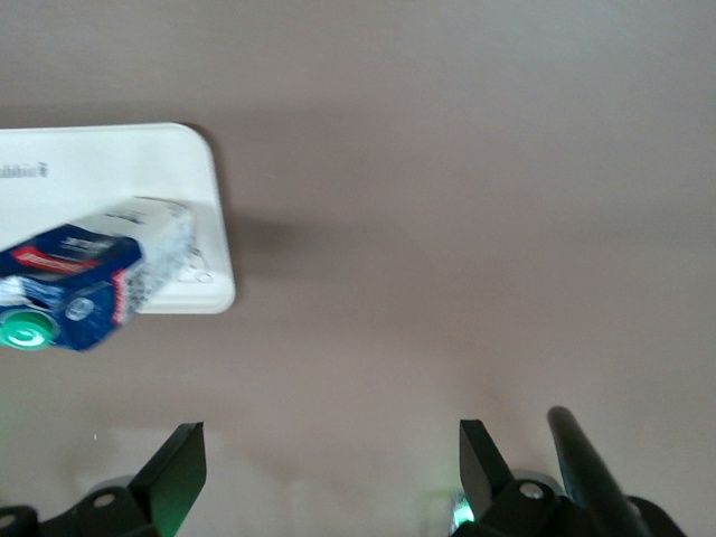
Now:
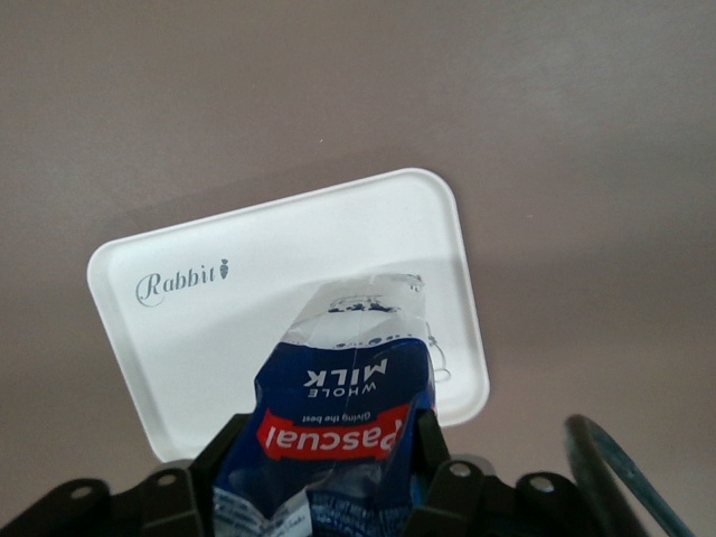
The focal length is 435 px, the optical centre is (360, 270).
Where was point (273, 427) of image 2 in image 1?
moved
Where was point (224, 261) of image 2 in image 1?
[42, 164]
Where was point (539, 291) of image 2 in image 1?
[278, 234]
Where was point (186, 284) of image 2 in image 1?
[15, 175]
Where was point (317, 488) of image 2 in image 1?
moved
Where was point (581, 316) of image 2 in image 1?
[307, 257]
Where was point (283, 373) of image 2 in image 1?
moved
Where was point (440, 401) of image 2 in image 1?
[203, 296]
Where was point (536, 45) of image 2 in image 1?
[282, 46]
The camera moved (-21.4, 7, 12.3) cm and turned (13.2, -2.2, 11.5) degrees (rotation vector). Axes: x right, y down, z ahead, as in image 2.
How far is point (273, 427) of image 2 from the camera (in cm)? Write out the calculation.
Match in image 1: it moved, so can't triangulate
Estimated depth: about 14.1 cm
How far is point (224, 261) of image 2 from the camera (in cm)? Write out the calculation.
Match in image 1: (42, 164)
Lens distortion: small
With the camera's turn undone = (42, 164) rotated by (-13.2, 2.2, -11.5) degrees = (66, 328)
Parallax in x = 66 - 224 = -158 px
Pixels from centre = 66 - 360 = -294 px
Depth = (focal length * move right - pixels from centre * move ahead) / parallax = (435 * (-21.4) - (-294) * 12.3) / (-158) = (-9309 - (-3616.2)) / (-158) = -5692.8 / (-158) = 36.0 cm
